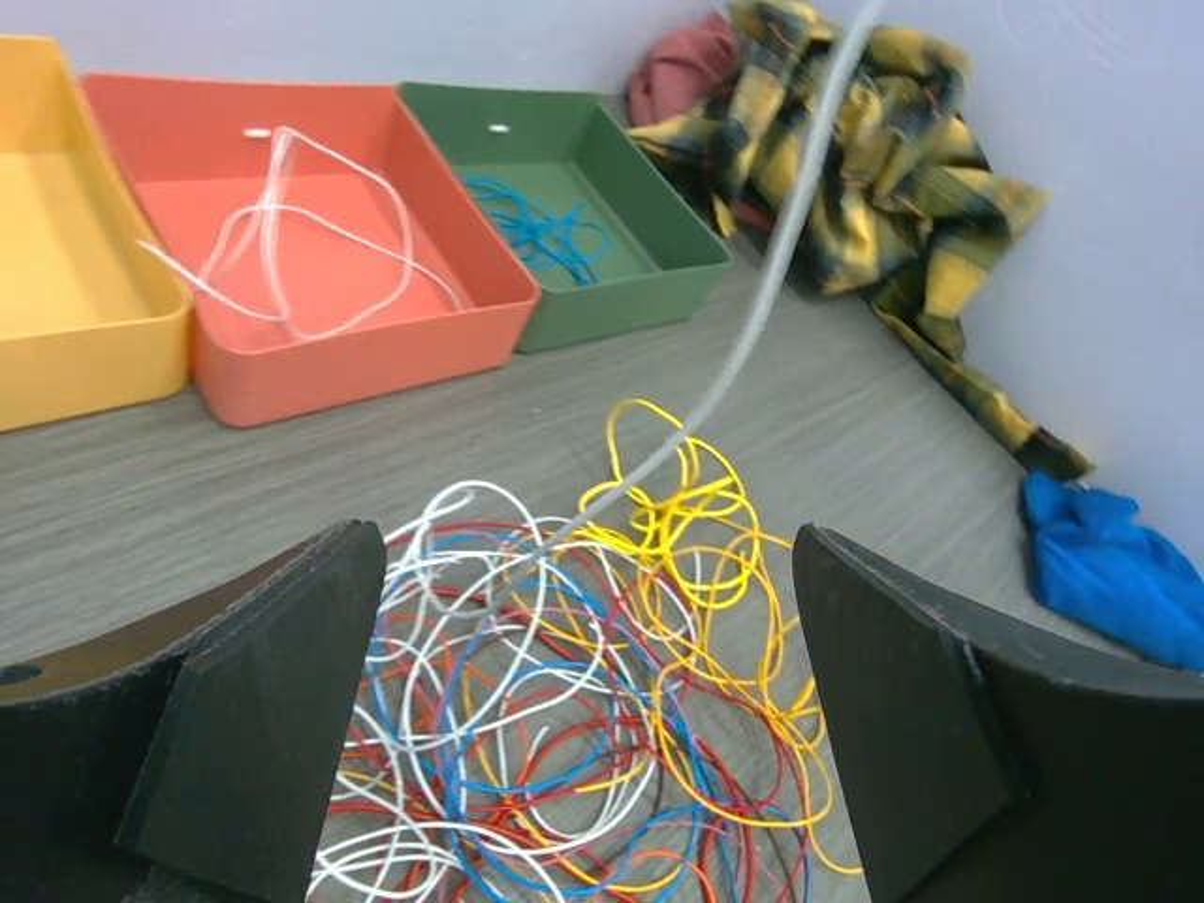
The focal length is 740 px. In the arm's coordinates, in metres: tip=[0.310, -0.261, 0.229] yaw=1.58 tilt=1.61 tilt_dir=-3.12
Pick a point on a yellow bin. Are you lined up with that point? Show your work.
Yellow bin: pixel (64, 262)
Where the gripper would land if it went straight down: (400, 820)
Offset right in the image ≈ -0.222 m
Offset up in the image ≈ 0.248 m
Image right, in the arm's axes = (cos(yaw), sin(yaw)) = (cos(1.58), sin(1.58)) = (-0.009, 1.000)
Image up, in the arm's axes = (-sin(yaw), cos(yaw)) = (-1.000, -0.009)
Move = offset right × image right + offset up × image up = -0.222 × (-0.009, 1.000) + 0.248 × (-1.000, -0.009) = (-0.246, -0.224) m
Target = tip + move = (0.310, -0.261) + (-0.246, -0.224) = (0.064, -0.485) m
Distance to move = √((-0.246)² + (-0.224)²) = 0.333 m
Lined up (within 0.02 m)? 0.333 ≥ 0.02, so no
